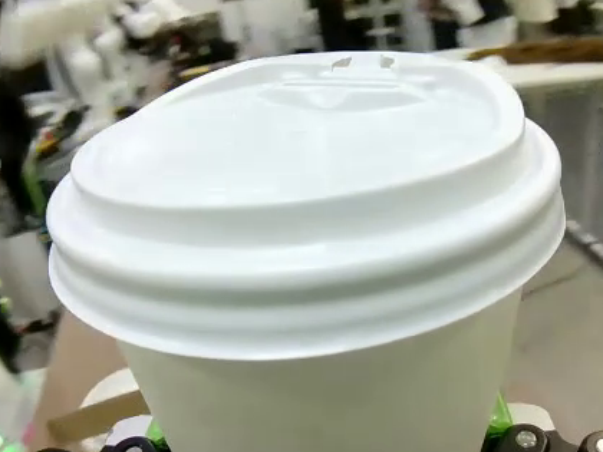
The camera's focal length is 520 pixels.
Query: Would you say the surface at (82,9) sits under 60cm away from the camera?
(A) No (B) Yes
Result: B
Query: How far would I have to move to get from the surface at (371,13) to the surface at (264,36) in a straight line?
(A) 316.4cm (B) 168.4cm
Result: B
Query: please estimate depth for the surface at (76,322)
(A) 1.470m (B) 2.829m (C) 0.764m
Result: C
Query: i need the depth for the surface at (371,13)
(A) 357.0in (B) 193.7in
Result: B
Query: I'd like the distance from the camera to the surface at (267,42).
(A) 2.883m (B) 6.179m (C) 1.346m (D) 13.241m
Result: B
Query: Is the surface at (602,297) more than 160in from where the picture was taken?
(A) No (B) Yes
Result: A
